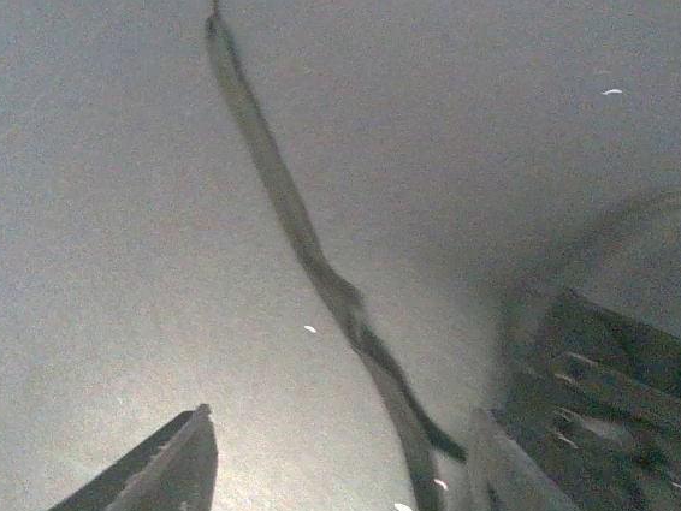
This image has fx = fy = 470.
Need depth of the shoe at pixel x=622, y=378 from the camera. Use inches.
It's 5.4 in away.
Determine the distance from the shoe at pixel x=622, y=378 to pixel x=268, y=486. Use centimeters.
About 13.8 cm apart.
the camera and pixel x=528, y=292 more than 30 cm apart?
no
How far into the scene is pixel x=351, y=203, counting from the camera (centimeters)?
Maybe 20.1 cm.
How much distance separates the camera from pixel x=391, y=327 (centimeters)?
Somewhere near 19.1 cm.
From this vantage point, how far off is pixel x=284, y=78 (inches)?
Depth: 8.5 in.
